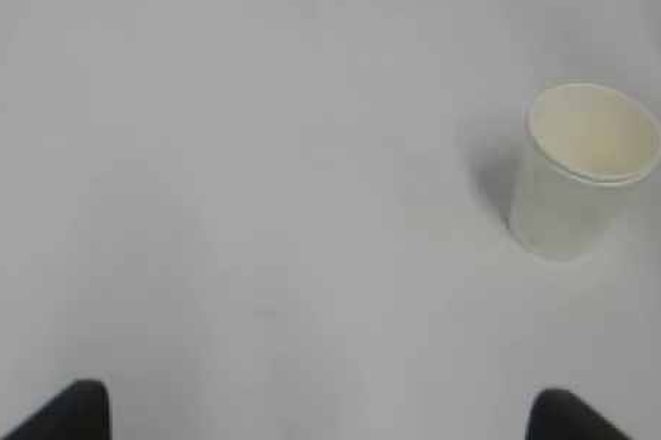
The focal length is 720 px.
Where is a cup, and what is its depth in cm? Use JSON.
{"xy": [592, 146], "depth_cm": 39.8}
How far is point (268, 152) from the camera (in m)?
0.49
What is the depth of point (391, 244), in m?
0.43
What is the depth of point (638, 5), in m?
0.60
